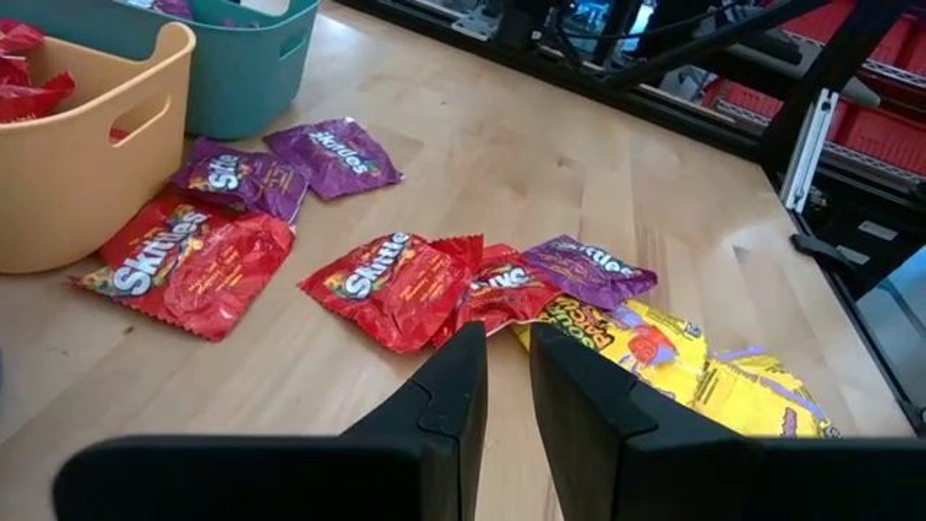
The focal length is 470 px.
Q: Suppose the red candy packet at pixel column 194, row 255 gets flicked horizontally so it crosses the whole picture before leaving. Does it go right or left?
A: Right
Q: If the purple candy packet at pixel column 593, row 275 were pulled directly toward the red candy packet at pixel column 194, row 255, would it move to the right or left in the image?
A: Left
Q: Suppose a fan blew on the orange bin at pixel column 81, row 175 from the side that faces away from the centre of the picture. Which way would it get pushed, left or right?
A: Right
Q: On which side of the purple candy packet at pixel column 593, row 275, right or left as the camera sees it, should a brace go so it doesn't tip when the gripper pulls it sideways?
A: Left
